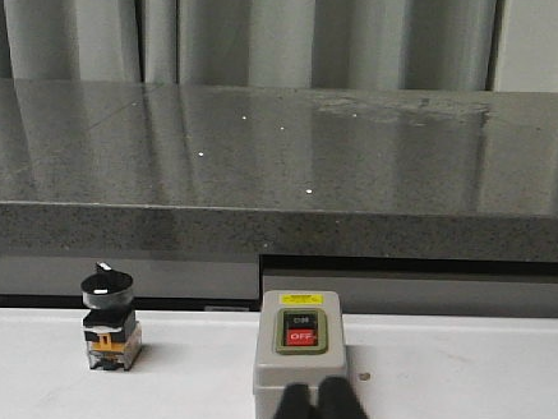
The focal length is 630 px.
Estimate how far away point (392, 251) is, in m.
0.506
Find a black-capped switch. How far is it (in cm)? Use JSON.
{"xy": [113, 330], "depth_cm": 43.7}
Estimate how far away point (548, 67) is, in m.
1.079
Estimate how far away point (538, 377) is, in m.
0.460
